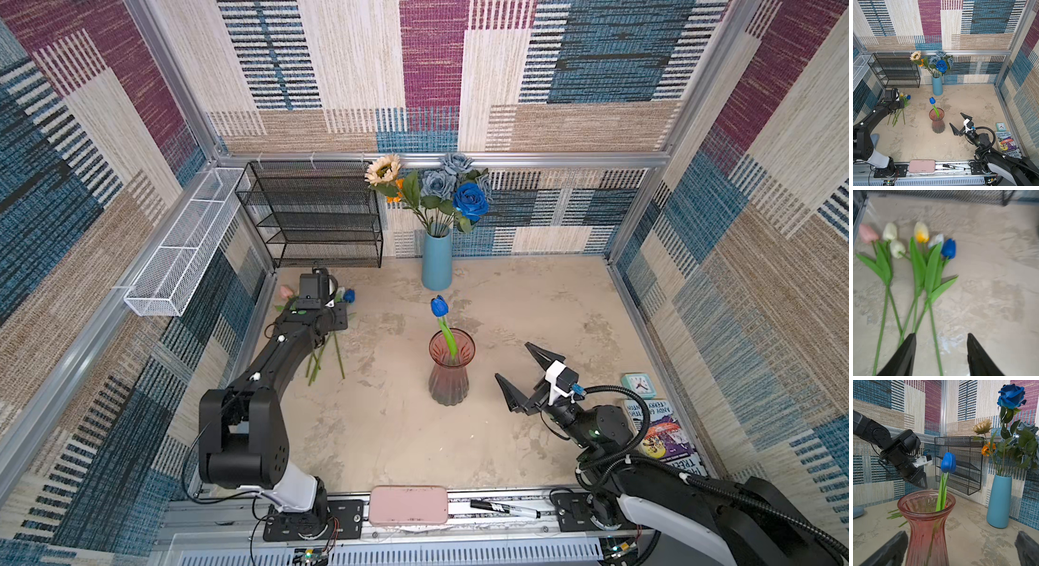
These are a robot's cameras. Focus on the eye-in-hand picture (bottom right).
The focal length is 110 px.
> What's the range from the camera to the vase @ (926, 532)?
7.1 in.
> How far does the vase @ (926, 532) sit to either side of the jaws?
Left by 2.1 in.
